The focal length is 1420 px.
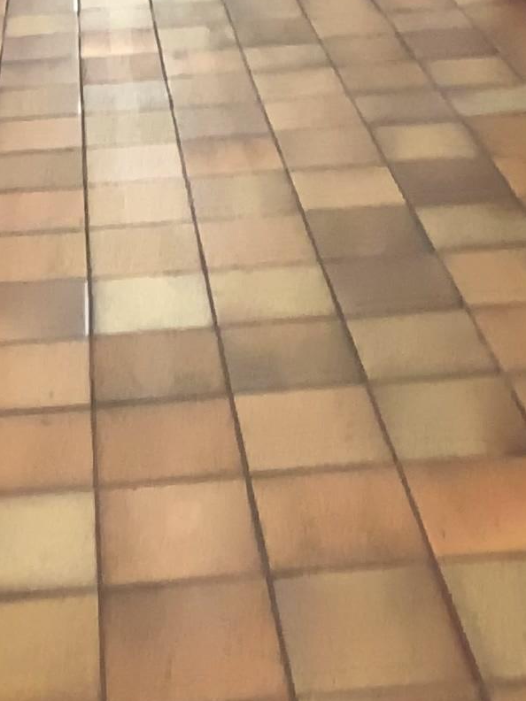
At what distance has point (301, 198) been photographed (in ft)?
10.9

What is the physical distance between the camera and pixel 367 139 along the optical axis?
12.0 ft

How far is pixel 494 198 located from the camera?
10.9ft

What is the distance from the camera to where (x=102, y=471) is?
2.37m

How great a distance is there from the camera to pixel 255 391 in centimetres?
258

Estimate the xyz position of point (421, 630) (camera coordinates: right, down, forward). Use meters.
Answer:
(0.22, 0.39, 2.03)

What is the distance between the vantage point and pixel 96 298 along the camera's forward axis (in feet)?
9.48

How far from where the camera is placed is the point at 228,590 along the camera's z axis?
210 centimetres

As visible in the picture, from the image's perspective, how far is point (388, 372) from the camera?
2.64 meters

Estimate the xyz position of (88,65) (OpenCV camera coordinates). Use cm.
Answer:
(-52, -85, 419)

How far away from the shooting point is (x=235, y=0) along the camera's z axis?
15.5 feet
